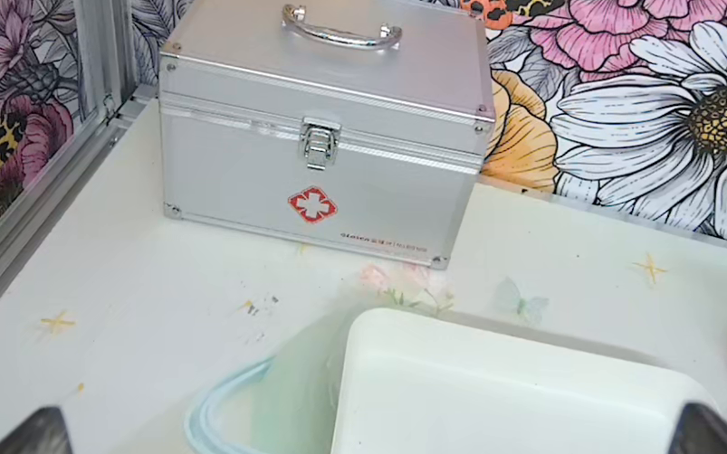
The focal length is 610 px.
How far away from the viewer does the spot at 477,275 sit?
Maybe 55.5 centimetres.

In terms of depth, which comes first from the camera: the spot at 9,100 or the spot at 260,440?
The spot at 260,440 is nearer.

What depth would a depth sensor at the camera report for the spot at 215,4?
Depth: 48.3 centimetres.

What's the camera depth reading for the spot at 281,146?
The camera is 47.3 centimetres from the spot at 281,146.

